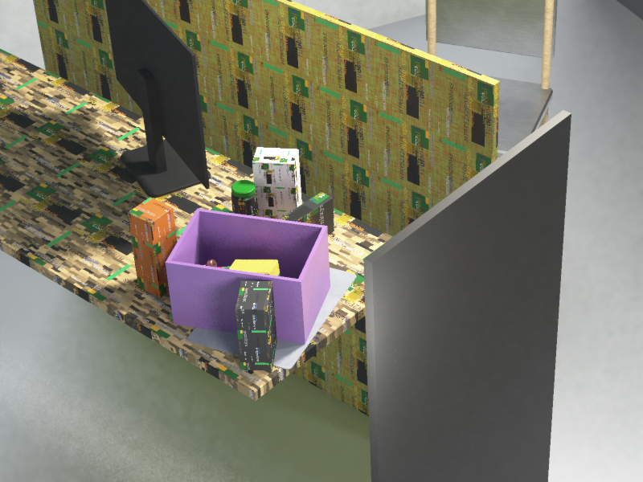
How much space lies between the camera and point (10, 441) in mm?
4358

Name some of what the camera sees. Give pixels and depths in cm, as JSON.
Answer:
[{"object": "monitor", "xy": [160, 97], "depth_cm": 364.8}, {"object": "box", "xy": [276, 181], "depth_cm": 355.1}]

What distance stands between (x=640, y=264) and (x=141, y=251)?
2076mm

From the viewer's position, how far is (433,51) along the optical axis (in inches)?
194.90

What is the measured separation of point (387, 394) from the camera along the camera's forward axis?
2.86 meters

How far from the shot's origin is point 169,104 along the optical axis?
11.804 ft

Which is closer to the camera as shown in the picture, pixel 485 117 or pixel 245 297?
pixel 245 297

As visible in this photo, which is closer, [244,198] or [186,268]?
[186,268]

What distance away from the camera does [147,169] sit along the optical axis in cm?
379.9

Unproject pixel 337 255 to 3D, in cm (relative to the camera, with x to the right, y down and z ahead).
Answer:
(3.6, 3.4, 350.1)

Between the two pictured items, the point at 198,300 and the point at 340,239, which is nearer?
the point at 198,300

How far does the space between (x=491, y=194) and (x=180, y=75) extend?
2.961 feet

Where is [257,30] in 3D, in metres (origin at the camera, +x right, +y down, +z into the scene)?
(-0.162, -0.535, 3.864)

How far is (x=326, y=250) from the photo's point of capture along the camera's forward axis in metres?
3.33

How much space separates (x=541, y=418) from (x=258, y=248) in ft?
2.46

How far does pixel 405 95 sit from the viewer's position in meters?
3.61

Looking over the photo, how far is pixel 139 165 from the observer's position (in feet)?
12.53

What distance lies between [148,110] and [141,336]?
3.928 feet
